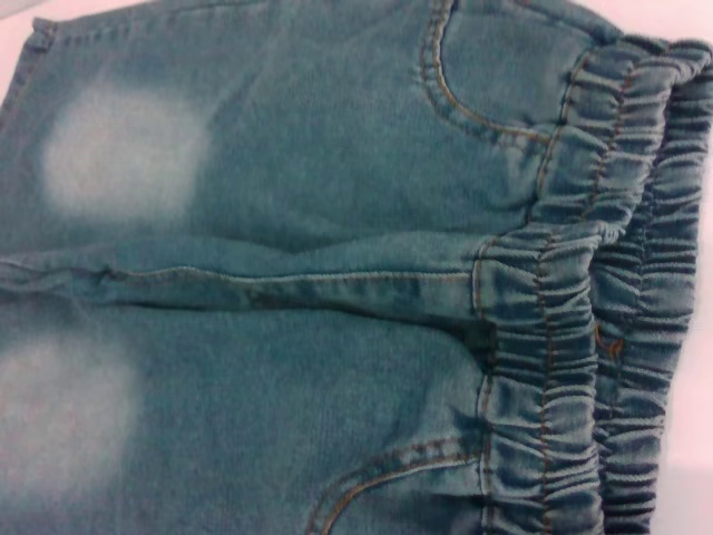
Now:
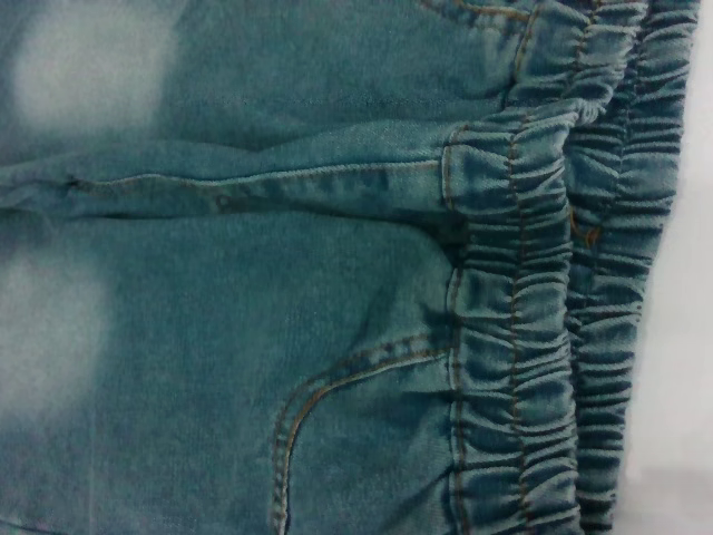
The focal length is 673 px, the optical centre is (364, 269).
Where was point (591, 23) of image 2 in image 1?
[609, 150]
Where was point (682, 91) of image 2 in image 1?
[696, 215]
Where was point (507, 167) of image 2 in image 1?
[535, 284]
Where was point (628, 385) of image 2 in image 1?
[653, 495]
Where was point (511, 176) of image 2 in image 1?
[540, 292]
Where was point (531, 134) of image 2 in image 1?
[558, 254]
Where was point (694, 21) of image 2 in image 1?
[705, 150]
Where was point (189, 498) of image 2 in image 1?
out of view
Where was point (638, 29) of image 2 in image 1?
[654, 157]
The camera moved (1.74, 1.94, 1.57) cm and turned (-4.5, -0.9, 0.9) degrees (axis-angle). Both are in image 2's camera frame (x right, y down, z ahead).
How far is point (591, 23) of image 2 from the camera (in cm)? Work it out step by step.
Match in image 1: (609, 150)
Lens distortion: small
Without the rotation = (609, 150) rotated by (4.5, 0.9, -0.9) degrees = (623, 90)
Disparity in y = 90 − 23 = 67 px
Pixels from centre = 90 − 269 = -179 px
Depth = (focal length × move down − pixels from centre × move ahead) / disparity = (673 × 1.94 − (-179) × 1.57) / 67 = (1305.62 − (-281.03)) / 67 = 1586.65 / 67 = 23.7 cm
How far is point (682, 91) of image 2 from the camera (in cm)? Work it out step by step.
Match in image 1: (696, 215)
Lens distortion: small
Without the rotation = (696, 215) rotated by (4.5, 0.9, -0.9) degrees = (711, 155)
Disparity in y = 155 − 91 = 64 px
Pixels from centre = 155 − 269 = -114 px
Depth = (focal length × move down − pixels from centre × move ahead) / disparity = (673 × 1.94 − (-114) × 1.57) / 64 = (1305.62 − (-178.98)) / 64 = 1484.6 / 64 = 23.2 cm
